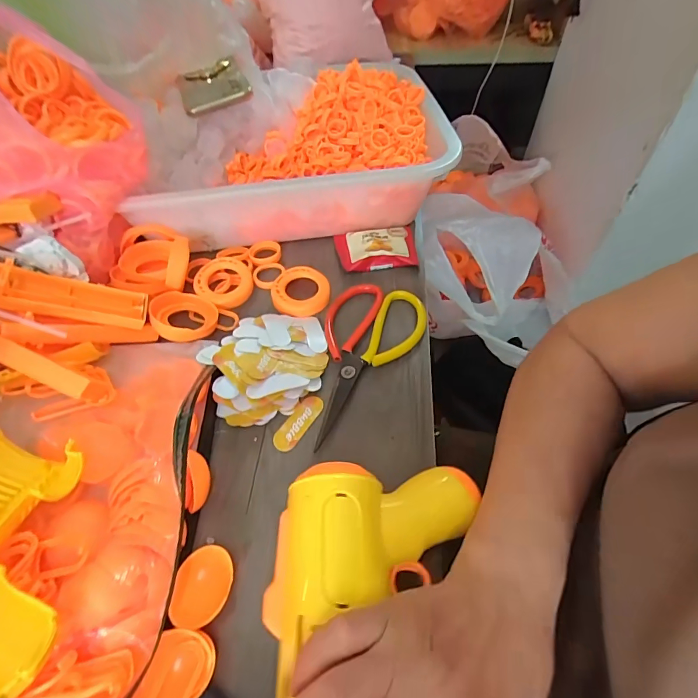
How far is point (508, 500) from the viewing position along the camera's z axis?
0.23m

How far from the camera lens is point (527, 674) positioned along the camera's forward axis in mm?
171

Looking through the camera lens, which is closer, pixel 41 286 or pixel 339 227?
pixel 41 286

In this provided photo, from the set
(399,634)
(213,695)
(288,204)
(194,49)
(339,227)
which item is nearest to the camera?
(399,634)

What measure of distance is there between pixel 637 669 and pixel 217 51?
26.84 inches

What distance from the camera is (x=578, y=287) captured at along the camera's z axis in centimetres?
60.7

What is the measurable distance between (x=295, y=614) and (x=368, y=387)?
17.3cm

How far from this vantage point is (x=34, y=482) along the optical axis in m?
0.27

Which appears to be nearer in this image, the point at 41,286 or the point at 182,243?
the point at 41,286

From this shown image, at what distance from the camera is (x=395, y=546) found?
0.23 meters

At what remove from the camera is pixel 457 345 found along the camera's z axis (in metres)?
0.67

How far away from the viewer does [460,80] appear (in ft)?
2.92

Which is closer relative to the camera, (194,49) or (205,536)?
(205,536)

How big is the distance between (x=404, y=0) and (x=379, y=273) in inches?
30.30

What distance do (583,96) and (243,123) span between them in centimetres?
72.4

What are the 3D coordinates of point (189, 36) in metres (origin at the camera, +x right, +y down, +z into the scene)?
(-0.203, -0.399, 0.507)

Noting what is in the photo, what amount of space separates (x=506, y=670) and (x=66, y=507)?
0.28 meters

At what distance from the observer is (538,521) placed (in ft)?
0.71

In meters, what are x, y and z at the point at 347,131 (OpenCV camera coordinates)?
(-0.002, -0.256, 0.467)

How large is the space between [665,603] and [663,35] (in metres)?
1.03

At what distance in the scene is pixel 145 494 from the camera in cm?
25.1

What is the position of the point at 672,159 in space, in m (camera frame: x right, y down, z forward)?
(0.397, -0.232, 0.486)

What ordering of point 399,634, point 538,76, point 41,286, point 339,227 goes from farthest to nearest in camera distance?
point 538,76 → point 339,227 → point 41,286 → point 399,634
